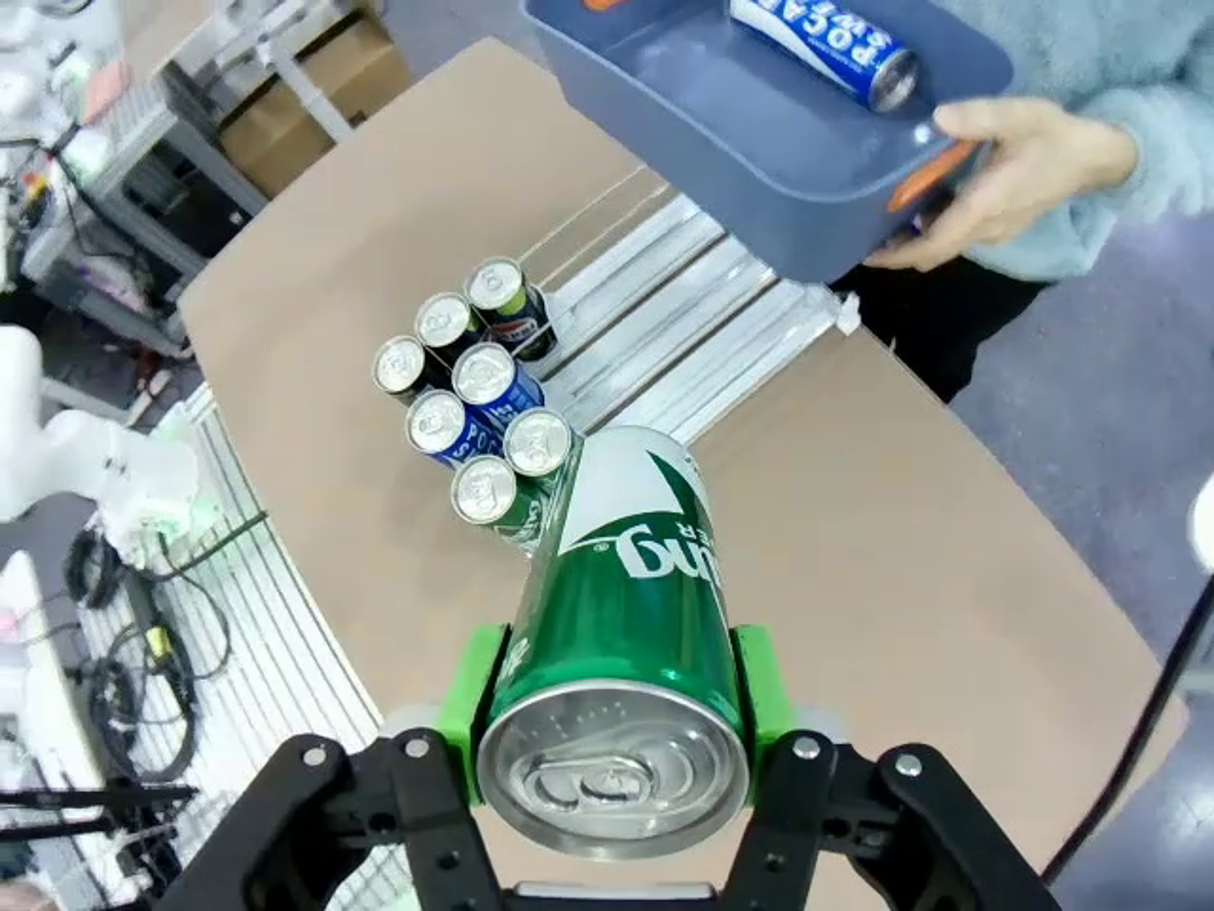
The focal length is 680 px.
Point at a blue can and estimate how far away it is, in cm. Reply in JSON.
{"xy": [490, 380], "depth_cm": 51.7}
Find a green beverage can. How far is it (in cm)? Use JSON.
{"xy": [613, 750], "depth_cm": 10.8}
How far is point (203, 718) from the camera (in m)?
0.81
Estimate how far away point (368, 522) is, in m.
0.67
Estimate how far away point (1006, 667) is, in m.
0.50
